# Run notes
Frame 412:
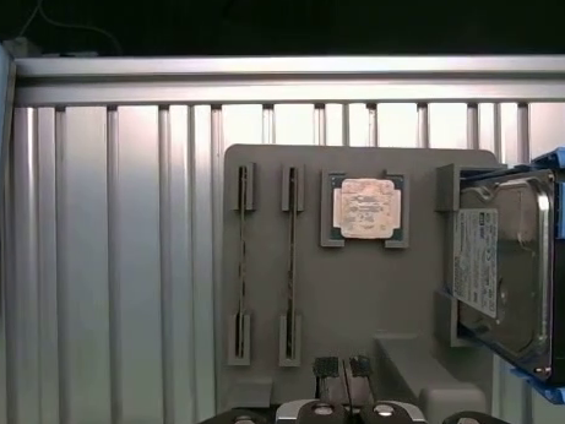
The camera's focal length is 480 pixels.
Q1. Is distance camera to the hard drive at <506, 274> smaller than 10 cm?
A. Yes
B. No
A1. B

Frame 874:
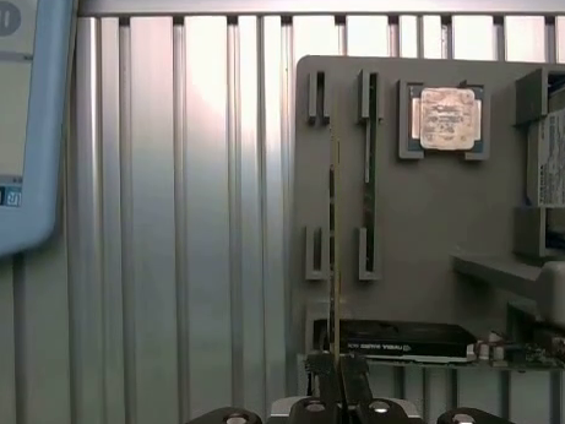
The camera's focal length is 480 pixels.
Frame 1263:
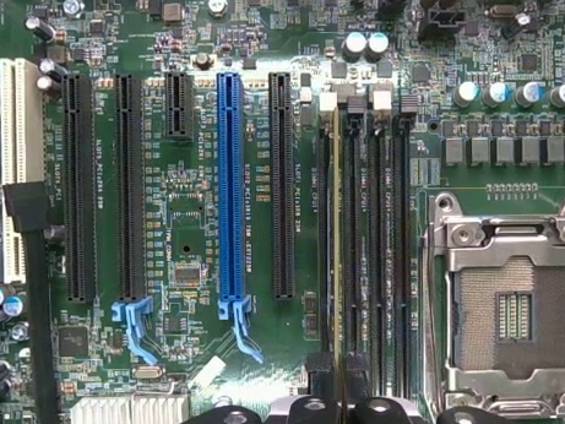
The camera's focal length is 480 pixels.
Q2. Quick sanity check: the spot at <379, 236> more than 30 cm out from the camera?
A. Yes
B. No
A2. B

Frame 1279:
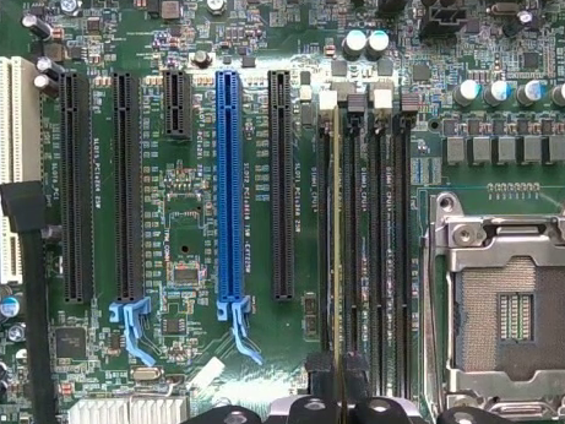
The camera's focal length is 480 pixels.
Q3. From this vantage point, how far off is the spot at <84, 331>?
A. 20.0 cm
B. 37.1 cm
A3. A

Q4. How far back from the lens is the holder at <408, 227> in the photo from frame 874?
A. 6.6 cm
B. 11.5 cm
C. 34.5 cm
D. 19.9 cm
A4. C

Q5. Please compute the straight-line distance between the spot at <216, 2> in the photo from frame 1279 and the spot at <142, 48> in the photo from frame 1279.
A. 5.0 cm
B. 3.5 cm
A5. B

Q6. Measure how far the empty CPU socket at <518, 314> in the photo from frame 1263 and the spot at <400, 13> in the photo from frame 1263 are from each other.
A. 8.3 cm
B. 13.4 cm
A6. B

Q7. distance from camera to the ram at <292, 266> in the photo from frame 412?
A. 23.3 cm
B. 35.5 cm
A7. B

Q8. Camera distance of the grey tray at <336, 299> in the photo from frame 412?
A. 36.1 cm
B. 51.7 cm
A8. A

